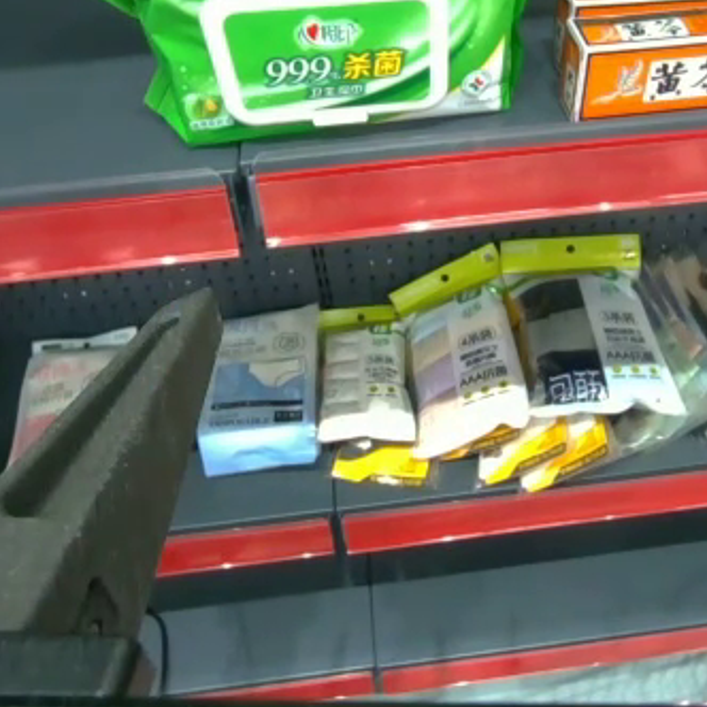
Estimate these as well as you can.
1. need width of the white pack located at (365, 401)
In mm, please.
Approximately 87 mm.
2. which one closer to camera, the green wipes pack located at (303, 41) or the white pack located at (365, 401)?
The green wipes pack is in front.
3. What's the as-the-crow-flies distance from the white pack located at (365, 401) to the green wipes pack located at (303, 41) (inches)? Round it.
It's about 17 in.
